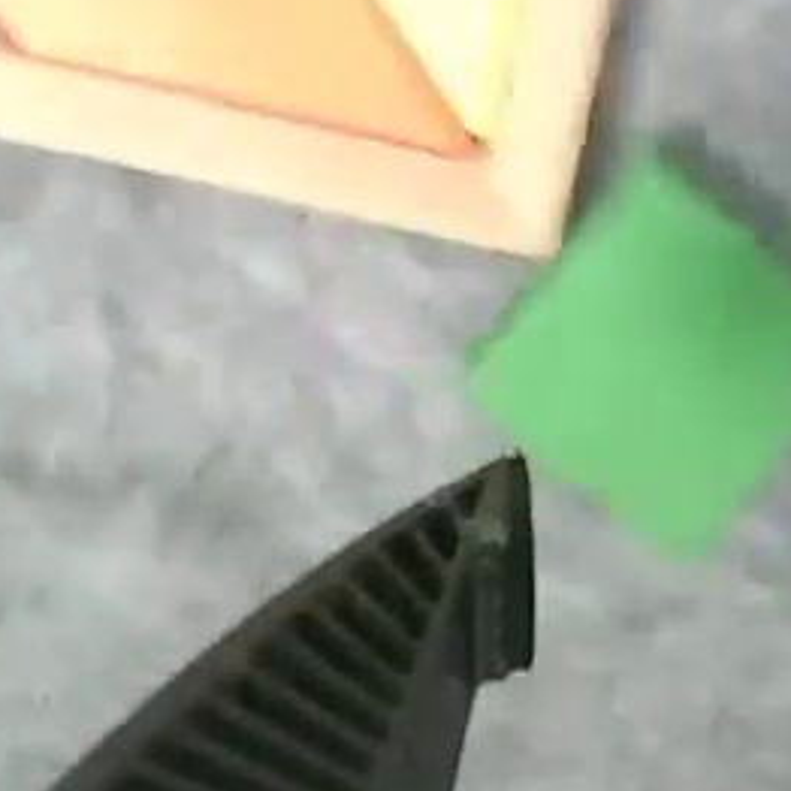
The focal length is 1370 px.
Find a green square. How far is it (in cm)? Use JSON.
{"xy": [671, 360], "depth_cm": 16.0}
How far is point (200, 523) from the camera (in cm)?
17.8
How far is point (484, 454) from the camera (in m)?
0.18
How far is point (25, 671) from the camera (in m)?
0.18
